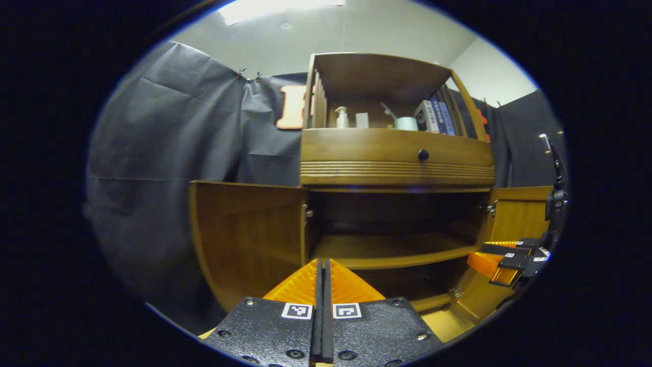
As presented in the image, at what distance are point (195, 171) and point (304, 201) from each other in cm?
49.1

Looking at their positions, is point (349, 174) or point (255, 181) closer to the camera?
point (349, 174)

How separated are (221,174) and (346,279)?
0.635m

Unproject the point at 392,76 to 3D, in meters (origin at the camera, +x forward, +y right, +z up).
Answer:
(0.446, 0.256, 0.467)

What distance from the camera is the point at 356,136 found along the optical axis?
1.083 feet

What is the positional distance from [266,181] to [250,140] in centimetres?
24.0

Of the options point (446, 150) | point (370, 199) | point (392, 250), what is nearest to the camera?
point (446, 150)

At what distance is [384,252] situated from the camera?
40.6cm

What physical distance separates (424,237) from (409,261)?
22.7cm

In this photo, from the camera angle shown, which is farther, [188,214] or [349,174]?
[188,214]

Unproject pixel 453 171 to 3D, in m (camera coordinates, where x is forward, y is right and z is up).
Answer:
(0.288, 0.292, 0.038)

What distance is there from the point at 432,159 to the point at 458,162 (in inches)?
3.12

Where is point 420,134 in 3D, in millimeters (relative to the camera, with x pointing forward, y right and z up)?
(304, 213, 130)

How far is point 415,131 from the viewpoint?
1.004 ft

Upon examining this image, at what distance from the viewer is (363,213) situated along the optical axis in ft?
2.110

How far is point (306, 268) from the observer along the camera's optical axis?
110 millimetres

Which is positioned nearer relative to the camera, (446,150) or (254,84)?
(446,150)

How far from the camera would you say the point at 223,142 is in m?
0.563

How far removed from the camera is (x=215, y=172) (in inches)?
21.02

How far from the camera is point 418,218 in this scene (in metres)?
0.606

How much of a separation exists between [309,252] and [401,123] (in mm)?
561

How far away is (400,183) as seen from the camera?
0.310 meters

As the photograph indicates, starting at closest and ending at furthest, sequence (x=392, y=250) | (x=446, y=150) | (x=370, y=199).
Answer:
(x=446, y=150), (x=392, y=250), (x=370, y=199)
